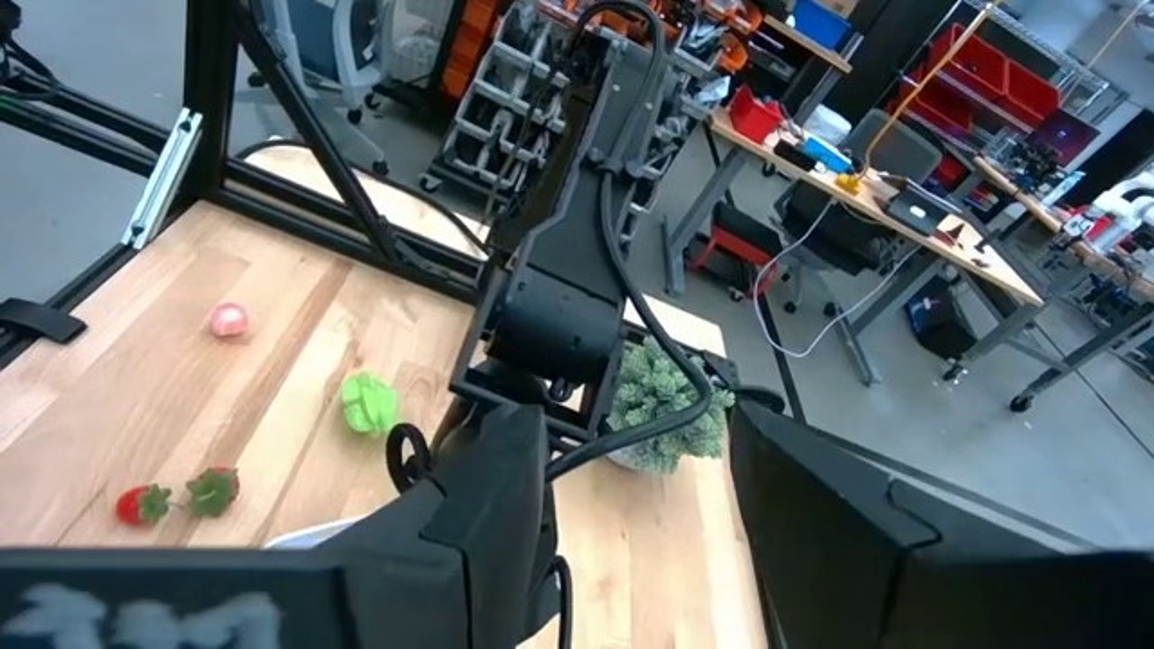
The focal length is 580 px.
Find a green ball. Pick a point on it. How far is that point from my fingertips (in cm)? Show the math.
Where the fingertips would meet: at (635, 427), depth ≈ 10.9 cm
Green ball: at (366, 395), depth ≈ 53.6 cm
Ahead = object depth - fingertip depth = 53.6 - 10.9 = 42.7 cm
Right of the fingertips ≈ -20.6 cm
Down from the fingertips ≈ 4.4 cm
Straight-line distance = sqrt(ahead^2 + right^2 + down^2) = sqrt(42.7^2 + (-20.6)^2 + 4.4^2) = 47.6 cm
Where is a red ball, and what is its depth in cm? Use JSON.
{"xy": [229, 318], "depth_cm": 55.2}
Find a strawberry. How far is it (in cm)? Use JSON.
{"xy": [141, 503], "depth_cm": 41.4}
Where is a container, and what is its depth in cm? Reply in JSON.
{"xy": [979, 65], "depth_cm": 450.0}
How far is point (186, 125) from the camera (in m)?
0.595
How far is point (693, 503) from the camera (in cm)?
68.0
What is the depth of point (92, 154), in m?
0.630
